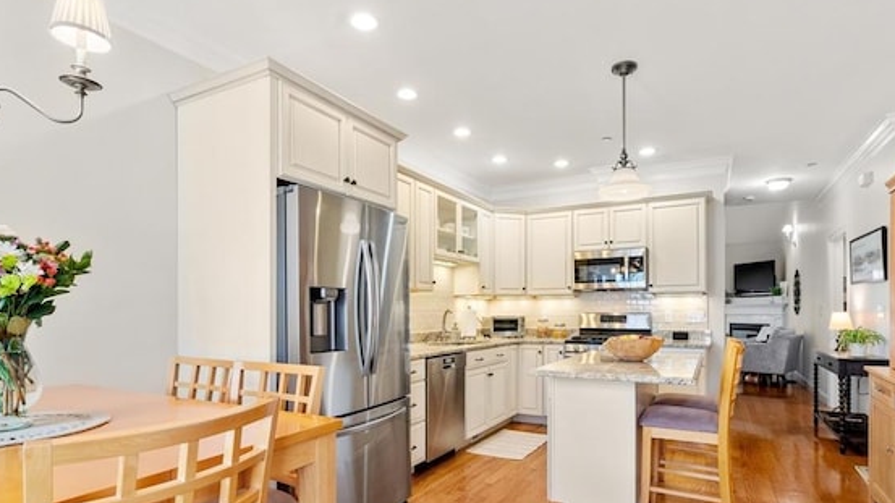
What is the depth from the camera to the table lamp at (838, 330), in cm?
478.7
